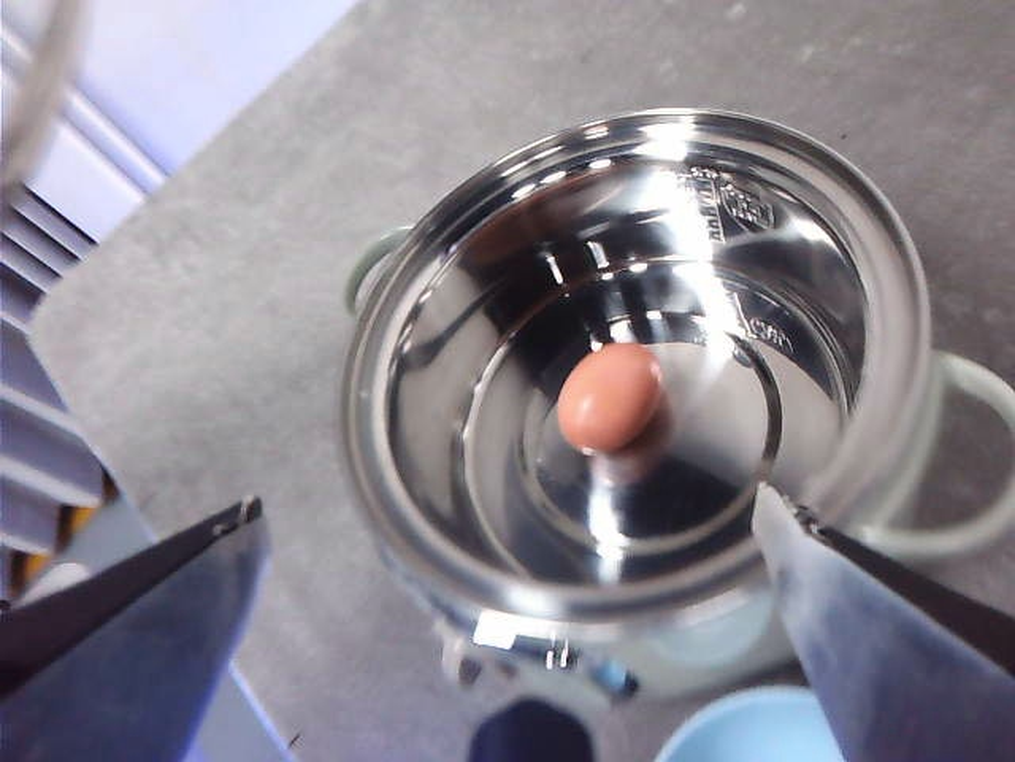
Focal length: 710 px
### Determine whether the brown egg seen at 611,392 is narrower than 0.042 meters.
no

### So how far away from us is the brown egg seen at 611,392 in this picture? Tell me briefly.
0.324 meters or so.

